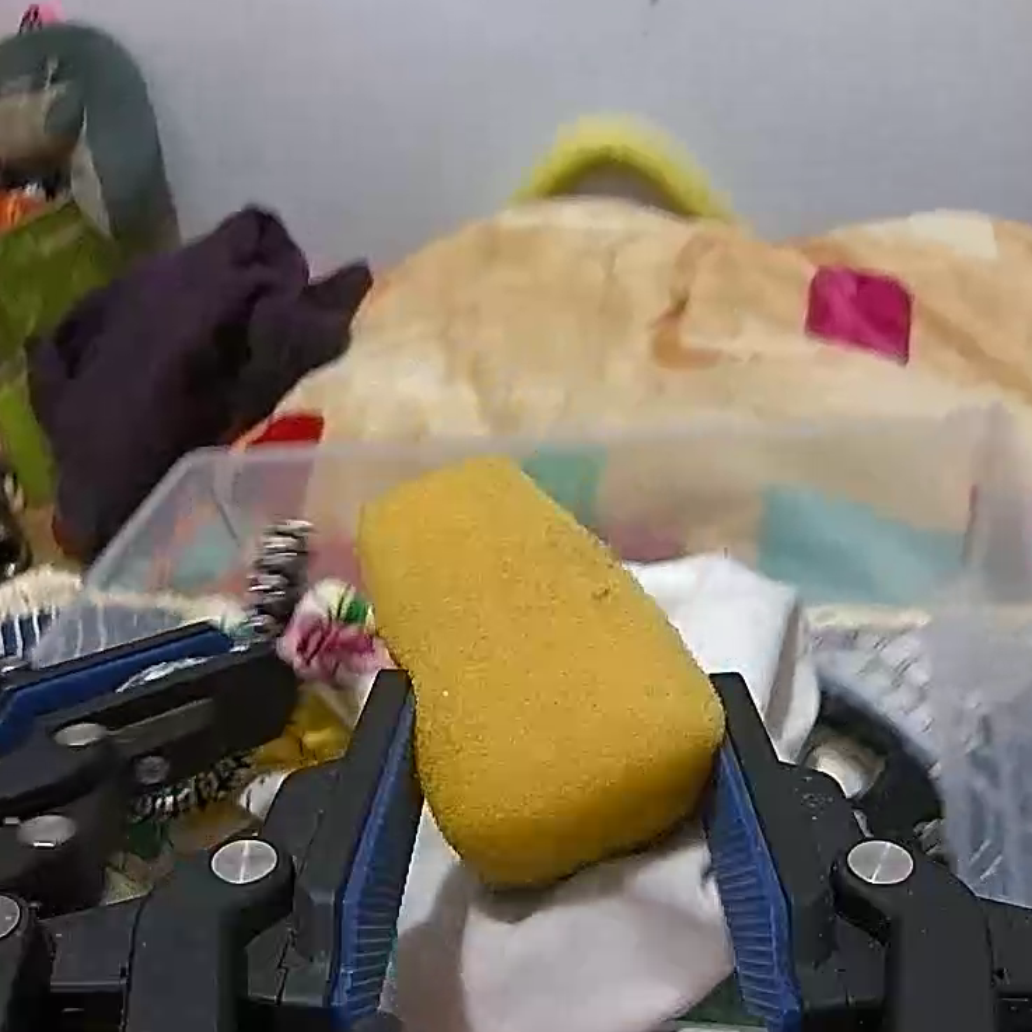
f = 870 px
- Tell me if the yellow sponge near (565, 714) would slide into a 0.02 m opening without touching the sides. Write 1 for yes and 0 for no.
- 0
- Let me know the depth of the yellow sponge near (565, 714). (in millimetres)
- 106 mm
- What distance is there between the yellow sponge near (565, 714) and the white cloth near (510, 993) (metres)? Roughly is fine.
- 0.04 m
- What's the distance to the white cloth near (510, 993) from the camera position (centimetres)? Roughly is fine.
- 10 cm
